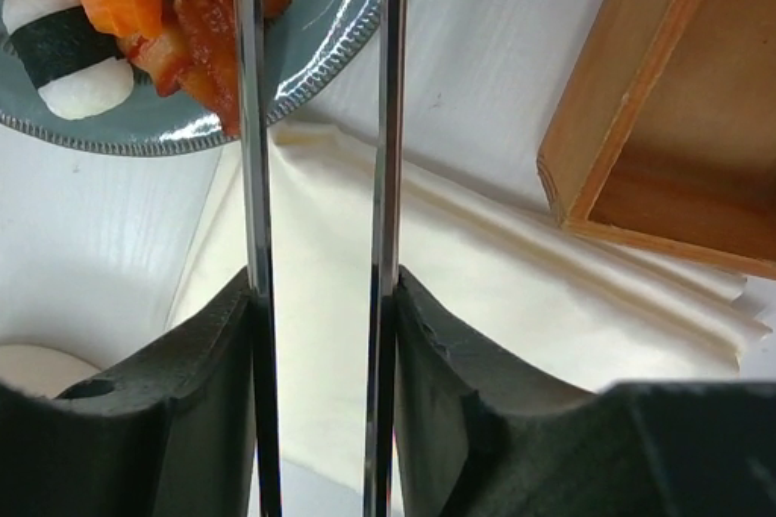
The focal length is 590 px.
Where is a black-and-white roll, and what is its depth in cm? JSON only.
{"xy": [78, 70], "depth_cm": 19.3}
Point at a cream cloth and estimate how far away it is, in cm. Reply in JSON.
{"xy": [599, 316], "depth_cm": 24.1}
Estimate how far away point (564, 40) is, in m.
0.208
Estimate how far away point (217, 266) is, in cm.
26.1
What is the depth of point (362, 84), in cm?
22.5
